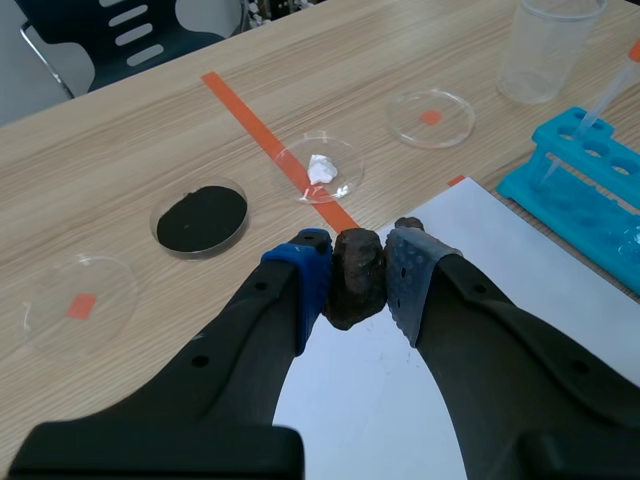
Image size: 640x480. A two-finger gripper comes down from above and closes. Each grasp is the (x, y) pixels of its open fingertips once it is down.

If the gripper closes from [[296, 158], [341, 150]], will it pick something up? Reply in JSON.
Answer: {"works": false, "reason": "misses"}

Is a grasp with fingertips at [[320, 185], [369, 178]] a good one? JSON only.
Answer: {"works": false, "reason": "slips"}

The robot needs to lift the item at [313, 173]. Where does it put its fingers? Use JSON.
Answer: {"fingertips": [[298, 175], [347, 170]]}

